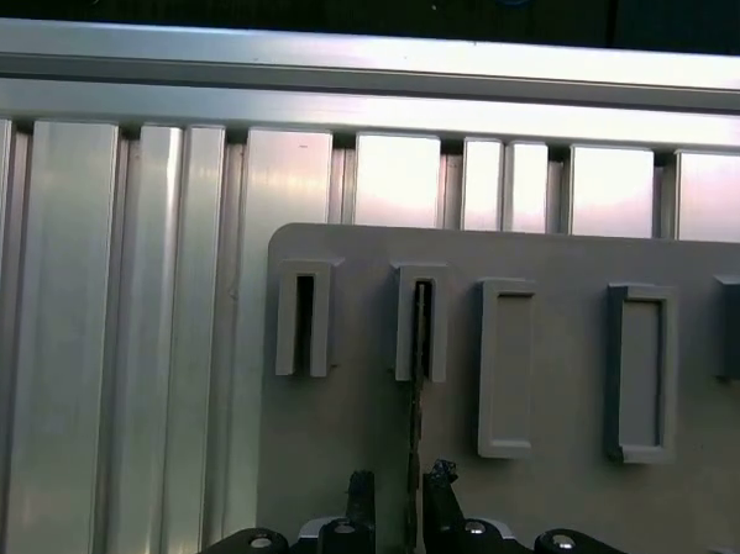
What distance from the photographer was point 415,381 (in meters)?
0.149

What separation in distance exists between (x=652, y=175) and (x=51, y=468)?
0.241m

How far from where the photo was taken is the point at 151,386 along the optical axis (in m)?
0.172

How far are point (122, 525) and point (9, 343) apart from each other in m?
0.076

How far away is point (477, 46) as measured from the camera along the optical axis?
177 mm

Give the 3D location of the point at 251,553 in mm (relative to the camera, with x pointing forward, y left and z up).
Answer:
(97, 24, -56)

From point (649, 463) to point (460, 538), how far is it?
10.1 centimetres

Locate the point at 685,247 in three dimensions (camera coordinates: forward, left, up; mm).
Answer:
(172, -111, 10)

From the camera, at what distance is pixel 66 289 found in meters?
0.172

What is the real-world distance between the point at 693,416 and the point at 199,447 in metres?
0.174

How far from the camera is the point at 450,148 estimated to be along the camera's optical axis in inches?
7.09

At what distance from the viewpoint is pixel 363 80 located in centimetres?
17.7

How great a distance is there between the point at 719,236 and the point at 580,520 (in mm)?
114

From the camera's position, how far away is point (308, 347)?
5.94 inches

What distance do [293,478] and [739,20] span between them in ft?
4.213

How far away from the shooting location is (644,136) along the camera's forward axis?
7.04 inches

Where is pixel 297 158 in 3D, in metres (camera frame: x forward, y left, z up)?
(0.176, 0.026, 0.042)

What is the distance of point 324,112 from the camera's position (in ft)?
0.579
